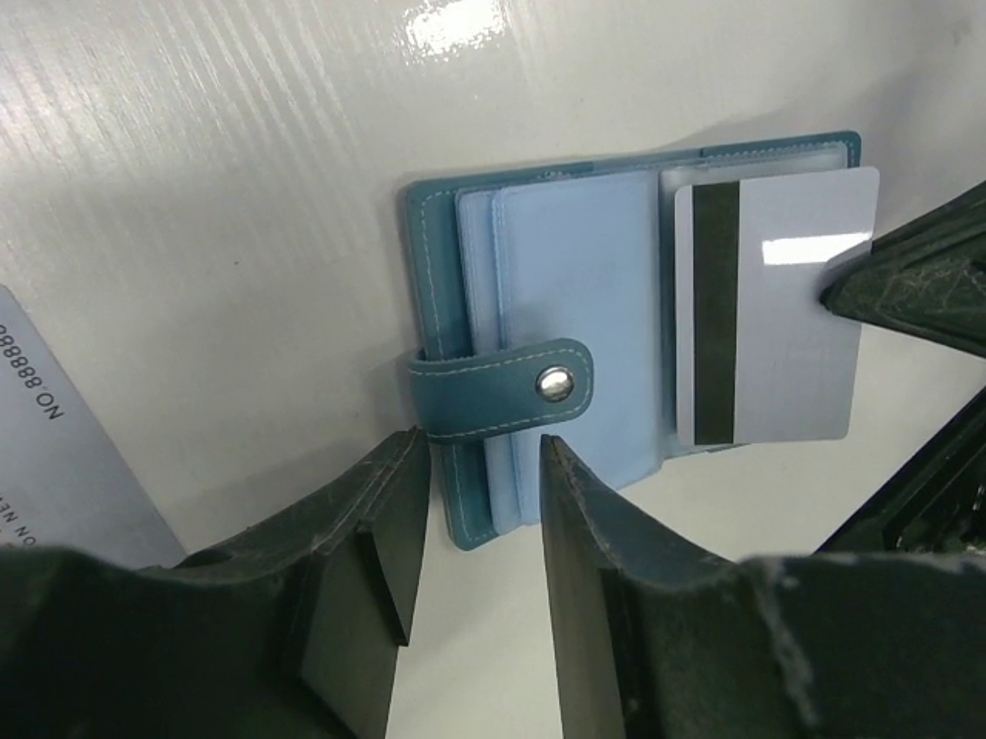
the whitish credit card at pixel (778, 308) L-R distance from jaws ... right 3.5 inches
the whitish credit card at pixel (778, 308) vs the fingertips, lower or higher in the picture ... higher
